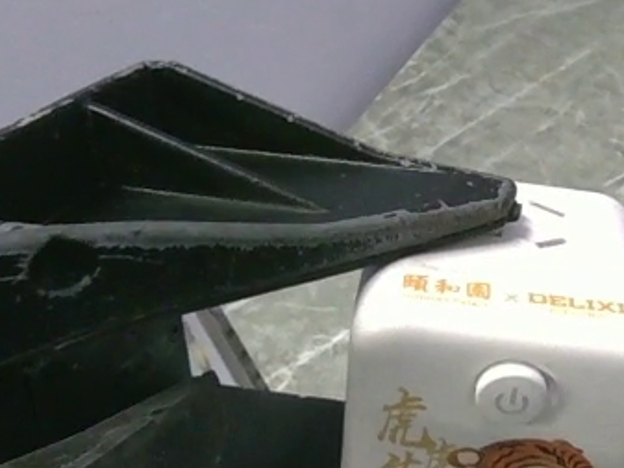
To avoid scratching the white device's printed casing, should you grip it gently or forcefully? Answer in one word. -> Gently
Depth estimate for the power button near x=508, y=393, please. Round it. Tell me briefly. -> From the lens, the power button near x=508, y=393 is about 5 inches away.
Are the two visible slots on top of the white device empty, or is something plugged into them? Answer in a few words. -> Empty, nothing plugged in
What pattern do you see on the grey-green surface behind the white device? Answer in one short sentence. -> It has a marble-like pattern with pale veins.
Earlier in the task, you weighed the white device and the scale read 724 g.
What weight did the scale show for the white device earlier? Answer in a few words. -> 724 g
